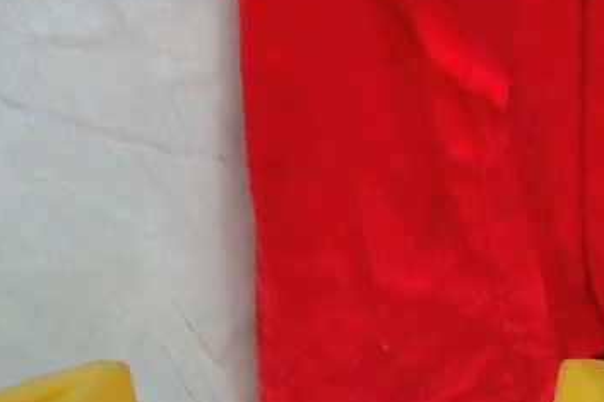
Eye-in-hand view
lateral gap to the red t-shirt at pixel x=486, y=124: right 4.8 centimetres
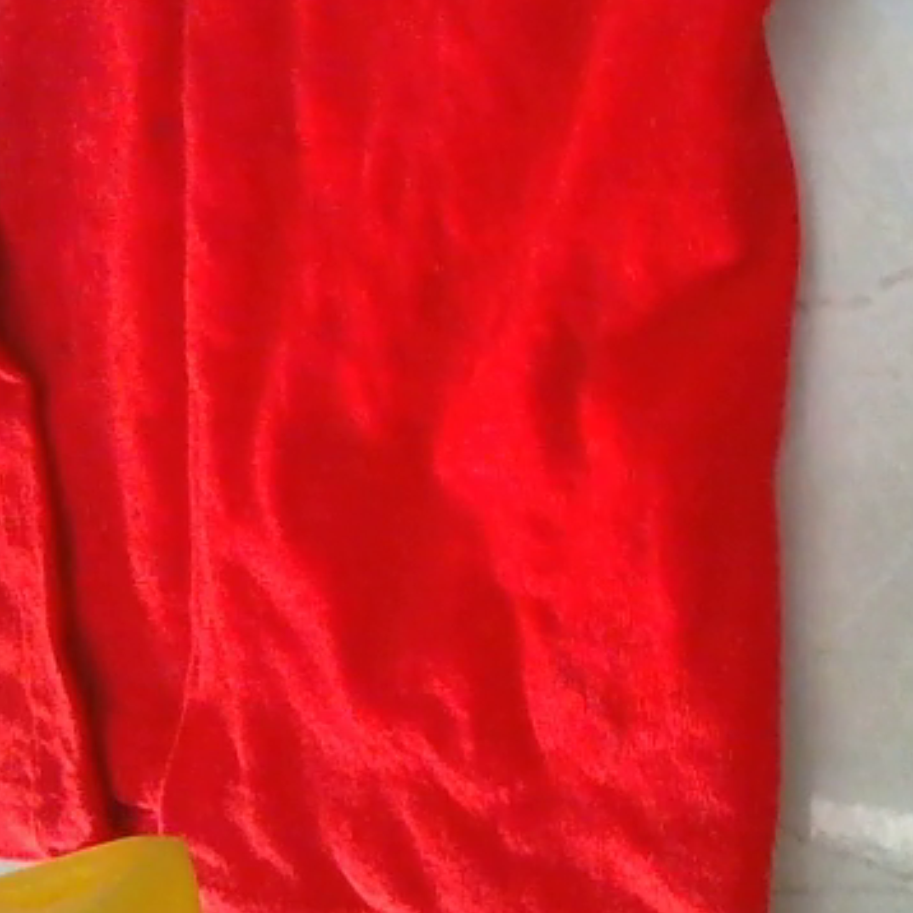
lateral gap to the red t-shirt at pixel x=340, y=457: left 3.8 centimetres
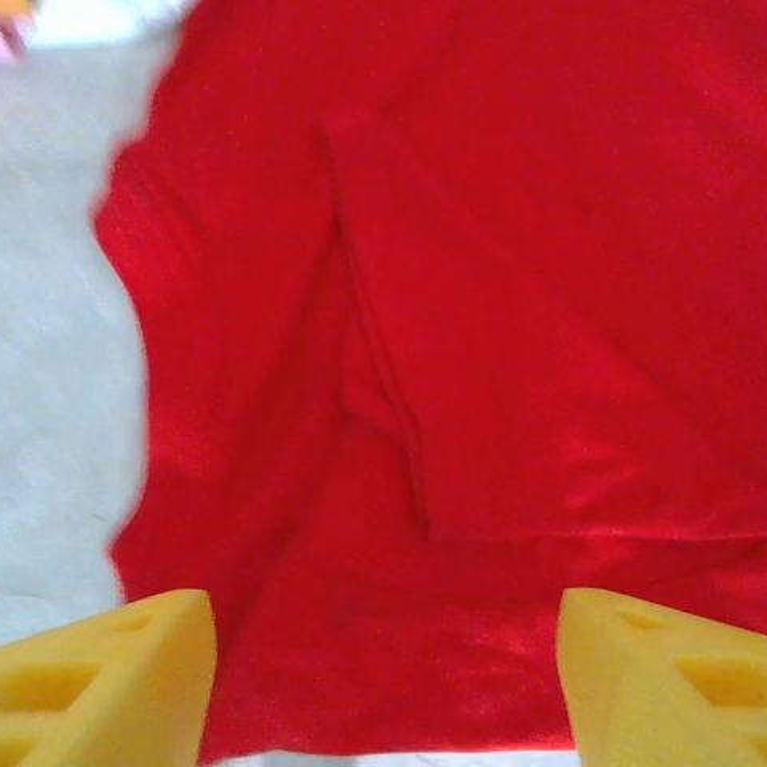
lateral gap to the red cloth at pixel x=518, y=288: right 5.2 centimetres
